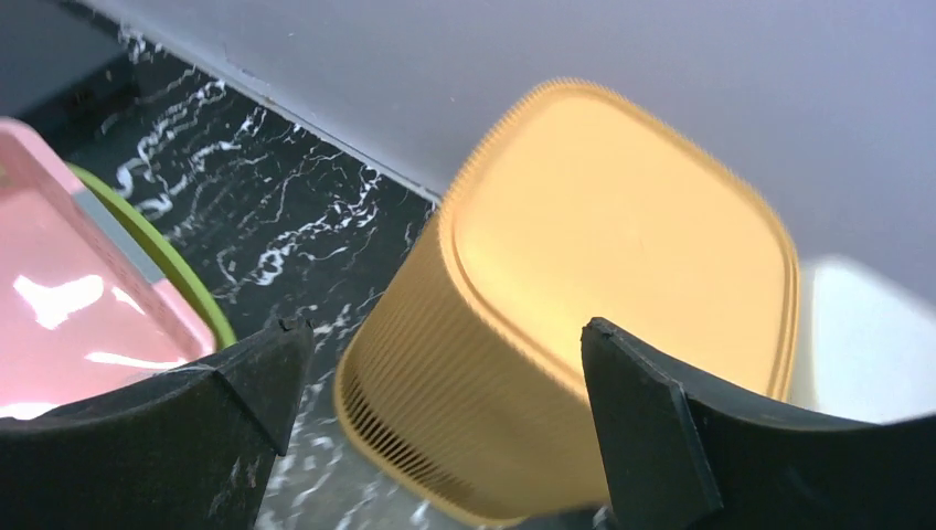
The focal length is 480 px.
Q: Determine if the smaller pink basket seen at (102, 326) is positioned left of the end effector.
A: Yes
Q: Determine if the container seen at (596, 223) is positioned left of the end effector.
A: No
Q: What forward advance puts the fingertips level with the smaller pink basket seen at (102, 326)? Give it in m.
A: 0.128
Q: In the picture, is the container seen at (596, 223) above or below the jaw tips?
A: Above
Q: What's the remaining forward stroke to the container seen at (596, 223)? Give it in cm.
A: 9.7
